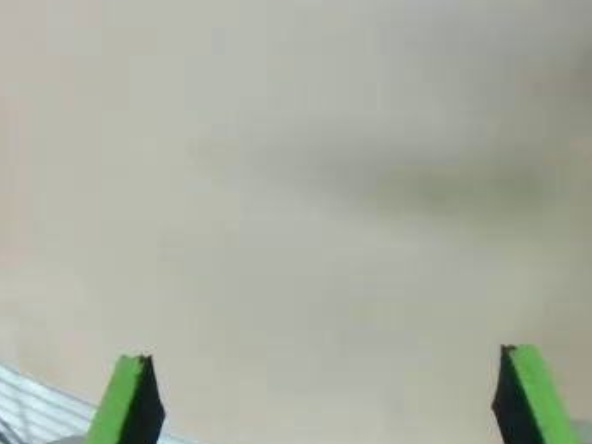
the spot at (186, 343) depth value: 36.2 cm.
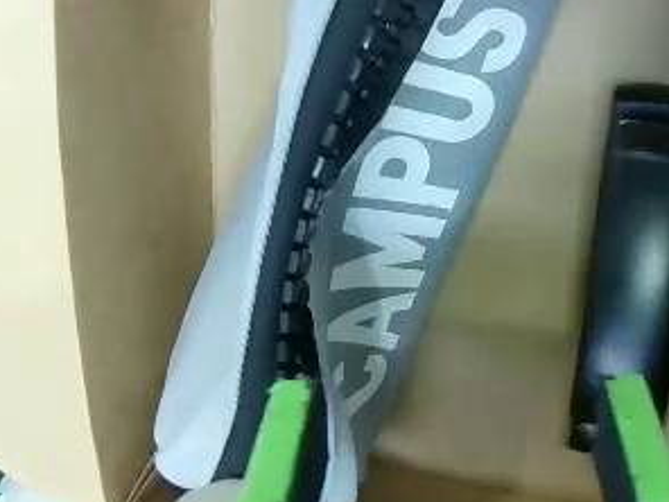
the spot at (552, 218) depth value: 26.8 cm.
